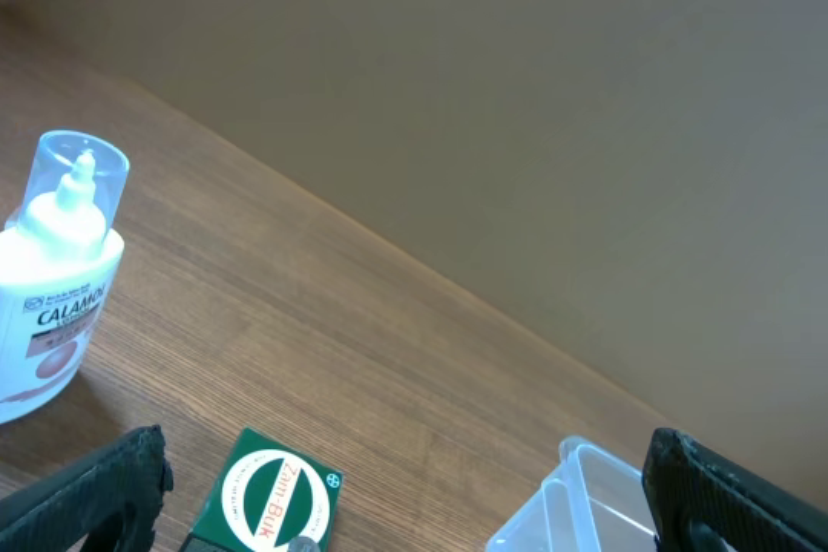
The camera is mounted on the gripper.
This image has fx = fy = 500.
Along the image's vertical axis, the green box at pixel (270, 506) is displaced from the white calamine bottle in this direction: down.
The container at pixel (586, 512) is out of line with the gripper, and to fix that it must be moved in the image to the left.
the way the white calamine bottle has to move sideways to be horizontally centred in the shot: right.
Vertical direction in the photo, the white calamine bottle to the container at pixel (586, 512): down.
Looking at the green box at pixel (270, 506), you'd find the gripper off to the right in this shot.
